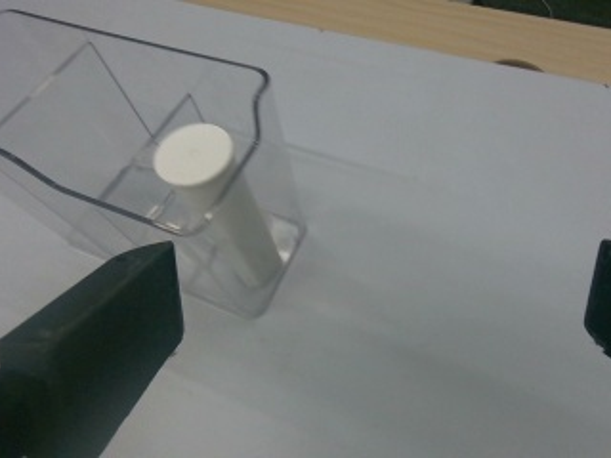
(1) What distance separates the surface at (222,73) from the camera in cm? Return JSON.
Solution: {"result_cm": 15.3}
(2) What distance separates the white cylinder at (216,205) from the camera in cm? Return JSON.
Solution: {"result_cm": 14.2}
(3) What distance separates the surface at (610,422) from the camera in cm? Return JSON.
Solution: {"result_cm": 16.0}
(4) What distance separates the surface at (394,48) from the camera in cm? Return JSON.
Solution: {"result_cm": 29.0}
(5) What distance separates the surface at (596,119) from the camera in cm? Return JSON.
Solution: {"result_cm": 23.4}
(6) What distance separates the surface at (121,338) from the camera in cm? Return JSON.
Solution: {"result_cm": 7.1}
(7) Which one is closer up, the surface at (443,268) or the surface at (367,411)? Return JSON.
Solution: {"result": "surface at (367,411)"}
